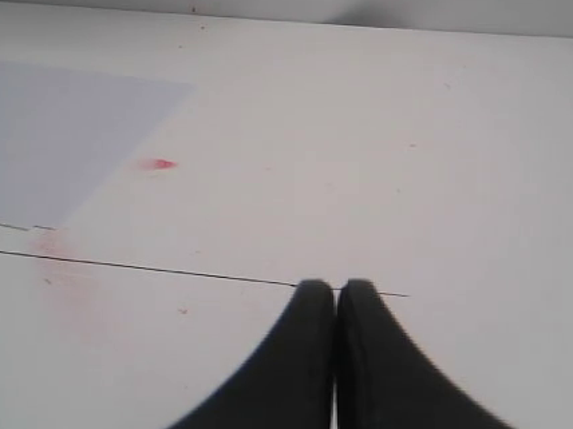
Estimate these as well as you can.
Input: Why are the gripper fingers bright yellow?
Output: They aren't yellow; the gripper fingers are black.
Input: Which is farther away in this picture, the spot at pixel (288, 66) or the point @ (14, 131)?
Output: the spot at pixel (288, 66)
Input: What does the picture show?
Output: Two black gripper fingers point over a mostly bare white surface with thin dark lines, reddish smudges and a pale grey-lavender area at the left.
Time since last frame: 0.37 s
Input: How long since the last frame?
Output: 0.37 s
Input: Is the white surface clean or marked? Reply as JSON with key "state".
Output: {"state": "marked"}
